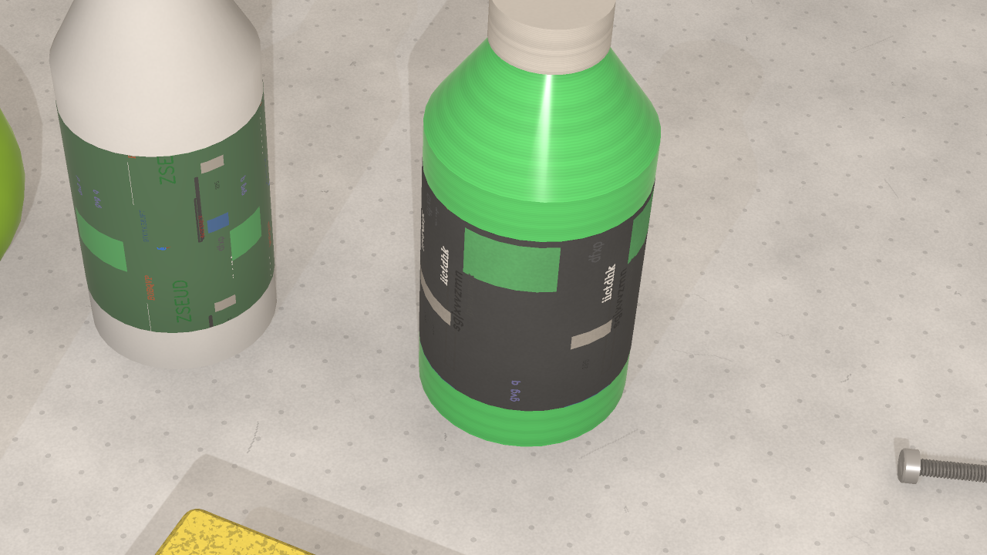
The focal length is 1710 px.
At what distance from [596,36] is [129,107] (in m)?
0.118

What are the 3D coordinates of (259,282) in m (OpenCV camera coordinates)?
(-0.066, 0.001, 0.485)

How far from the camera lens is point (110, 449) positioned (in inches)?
18.35

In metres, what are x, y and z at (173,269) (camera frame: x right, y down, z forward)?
(-0.086, -0.002, 0.461)

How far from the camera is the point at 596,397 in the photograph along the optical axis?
469 mm

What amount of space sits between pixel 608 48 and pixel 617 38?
0.205 metres

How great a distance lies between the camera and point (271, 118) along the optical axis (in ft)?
1.873

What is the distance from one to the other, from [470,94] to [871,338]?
0.164 metres

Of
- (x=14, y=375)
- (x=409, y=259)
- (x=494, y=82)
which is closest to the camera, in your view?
(x=494, y=82)

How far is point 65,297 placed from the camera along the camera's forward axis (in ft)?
1.662

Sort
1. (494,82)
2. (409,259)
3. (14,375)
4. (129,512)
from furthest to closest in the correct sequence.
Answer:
(409,259), (14,375), (129,512), (494,82)

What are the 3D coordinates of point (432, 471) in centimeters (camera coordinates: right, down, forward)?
(-1.7, 5.3, 46.5)

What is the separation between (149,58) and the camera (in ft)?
1.378

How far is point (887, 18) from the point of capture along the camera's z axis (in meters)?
0.627

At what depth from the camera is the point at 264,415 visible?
0.477 meters

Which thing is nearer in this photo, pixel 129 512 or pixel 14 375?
pixel 129 512

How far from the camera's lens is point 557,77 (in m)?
0.405

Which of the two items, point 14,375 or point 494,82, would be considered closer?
point 494,82

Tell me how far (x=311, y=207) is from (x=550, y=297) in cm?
13.2

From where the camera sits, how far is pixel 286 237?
52.9 cm

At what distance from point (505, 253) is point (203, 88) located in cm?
8.6

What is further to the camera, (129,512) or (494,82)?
(129,512)

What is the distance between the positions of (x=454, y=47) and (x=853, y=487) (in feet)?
0.736
